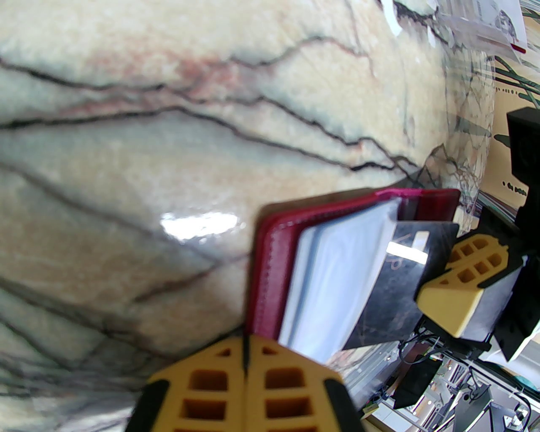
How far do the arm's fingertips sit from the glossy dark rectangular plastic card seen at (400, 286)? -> About 89 mm
